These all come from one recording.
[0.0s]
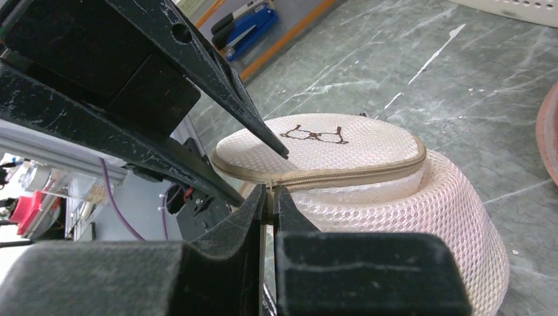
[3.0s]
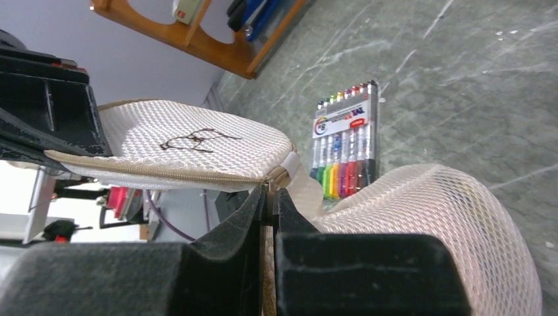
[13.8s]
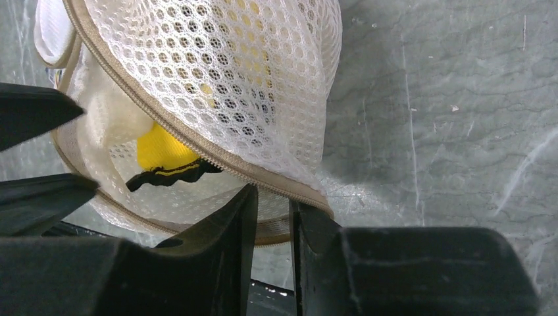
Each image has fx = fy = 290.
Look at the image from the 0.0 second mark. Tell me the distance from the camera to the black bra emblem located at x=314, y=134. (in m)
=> 0.205 m.
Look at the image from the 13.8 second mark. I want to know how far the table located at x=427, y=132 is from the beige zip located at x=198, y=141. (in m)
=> 0.113 m.
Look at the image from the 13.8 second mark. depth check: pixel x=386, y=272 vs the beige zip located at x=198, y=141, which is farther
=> The beige zip located at x=198, y=141.
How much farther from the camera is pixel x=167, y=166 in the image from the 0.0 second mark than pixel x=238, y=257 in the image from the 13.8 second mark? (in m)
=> 0.057 m.
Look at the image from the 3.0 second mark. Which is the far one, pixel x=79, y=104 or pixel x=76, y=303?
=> Pixel x=79, y=104.
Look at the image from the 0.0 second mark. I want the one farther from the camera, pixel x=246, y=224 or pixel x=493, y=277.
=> Pixel x=493, y=277.
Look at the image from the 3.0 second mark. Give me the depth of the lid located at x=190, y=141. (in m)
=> 0.191 m.
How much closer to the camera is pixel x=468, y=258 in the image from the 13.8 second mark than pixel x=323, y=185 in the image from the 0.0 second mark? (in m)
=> 0.125 m.
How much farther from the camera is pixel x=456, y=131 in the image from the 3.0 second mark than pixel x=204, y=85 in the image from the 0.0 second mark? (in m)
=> 0.122 m.
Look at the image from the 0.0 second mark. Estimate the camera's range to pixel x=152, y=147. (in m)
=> 0.143 m.
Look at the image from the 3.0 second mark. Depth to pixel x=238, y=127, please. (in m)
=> 0.214 m.
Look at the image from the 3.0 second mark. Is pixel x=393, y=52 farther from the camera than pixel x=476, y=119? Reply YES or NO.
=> YES.
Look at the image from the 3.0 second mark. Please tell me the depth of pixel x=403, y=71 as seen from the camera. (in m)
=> 0.322 m.
